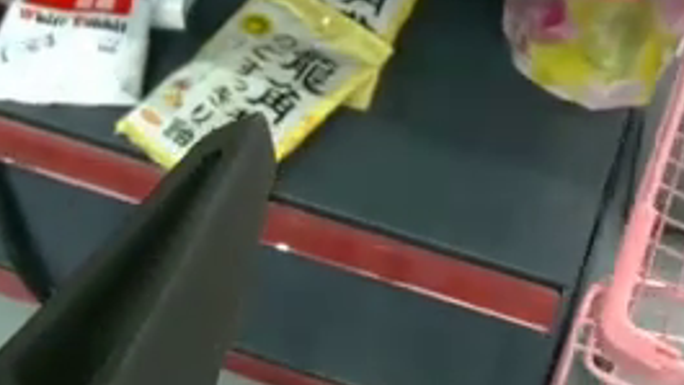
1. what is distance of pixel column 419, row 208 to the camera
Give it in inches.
26.2 inches from the camera.
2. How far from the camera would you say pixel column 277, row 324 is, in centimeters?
Its depth is about 105.7 centimeters.
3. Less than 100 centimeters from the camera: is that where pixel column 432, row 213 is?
yes
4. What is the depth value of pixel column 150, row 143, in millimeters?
702 millimeters, roughly.
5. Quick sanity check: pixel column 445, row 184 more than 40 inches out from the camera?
no
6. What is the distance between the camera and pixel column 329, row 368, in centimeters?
102.6 centimeters from the camera.
